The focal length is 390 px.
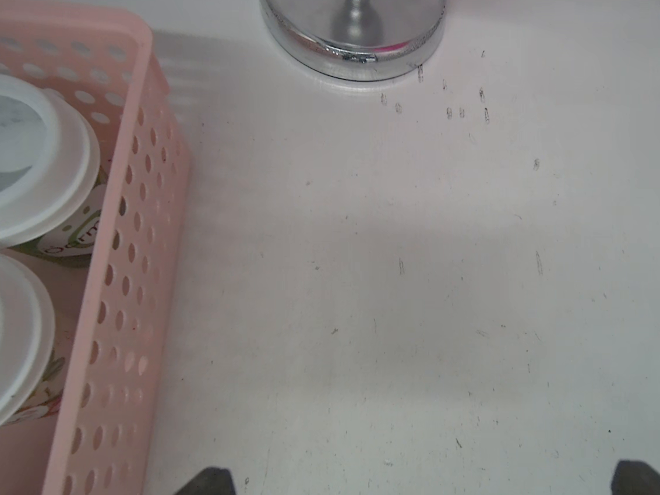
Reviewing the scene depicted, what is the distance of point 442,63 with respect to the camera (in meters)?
0.32

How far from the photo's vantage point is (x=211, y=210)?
265 mm

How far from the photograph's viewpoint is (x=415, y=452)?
8.60 inches

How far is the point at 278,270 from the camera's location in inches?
9.98

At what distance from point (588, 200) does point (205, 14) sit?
1.069ft

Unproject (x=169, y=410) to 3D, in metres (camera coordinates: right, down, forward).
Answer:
(-0.083, 0.082, 0.225)

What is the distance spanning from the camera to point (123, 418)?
0.18 metres

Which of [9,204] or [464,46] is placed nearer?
[9,204]

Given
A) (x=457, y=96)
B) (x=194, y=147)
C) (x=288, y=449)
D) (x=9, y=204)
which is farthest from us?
(x=457, y=96)

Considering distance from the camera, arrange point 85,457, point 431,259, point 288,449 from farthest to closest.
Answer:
1. point 431,259
2. point 288,449
3. point 85,457

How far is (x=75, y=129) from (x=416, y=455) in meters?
0.23

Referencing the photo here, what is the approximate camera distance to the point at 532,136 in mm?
296

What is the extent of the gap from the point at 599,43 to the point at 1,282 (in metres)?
0.45

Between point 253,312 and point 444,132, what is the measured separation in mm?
187

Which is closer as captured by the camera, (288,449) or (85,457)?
(85,457)

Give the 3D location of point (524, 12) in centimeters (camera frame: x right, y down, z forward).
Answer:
(18.3, -20.5, 34.3)

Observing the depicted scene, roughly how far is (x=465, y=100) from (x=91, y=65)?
244 millimetres

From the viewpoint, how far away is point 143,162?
198 millimetres

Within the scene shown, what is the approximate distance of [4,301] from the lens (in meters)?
0.17

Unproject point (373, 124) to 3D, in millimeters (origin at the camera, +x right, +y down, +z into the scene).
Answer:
(35, -86, 294)

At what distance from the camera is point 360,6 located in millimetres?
304

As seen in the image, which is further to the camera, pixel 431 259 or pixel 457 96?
pixel 457 96

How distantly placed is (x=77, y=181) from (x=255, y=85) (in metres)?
0.15
